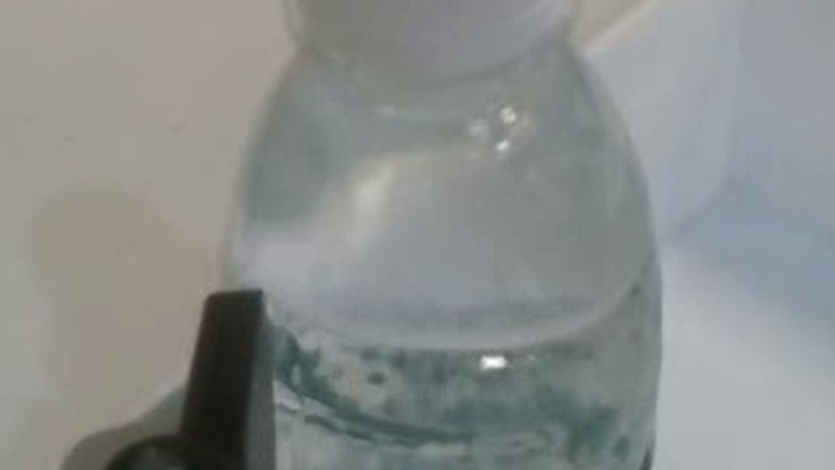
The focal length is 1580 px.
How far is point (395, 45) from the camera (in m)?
0.163
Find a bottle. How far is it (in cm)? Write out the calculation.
Location: (442, 263)
Opposite edges: (237, 190), (644, 190)
Size in the image = 644 - 237 = 407 px
Physical size ≈ 5.0 cm
Distance = focal length * physical size / size in the image = 1580 * 5.0 / 407 = 19.4 cm
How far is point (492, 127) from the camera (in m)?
0.173
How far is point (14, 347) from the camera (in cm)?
35.9
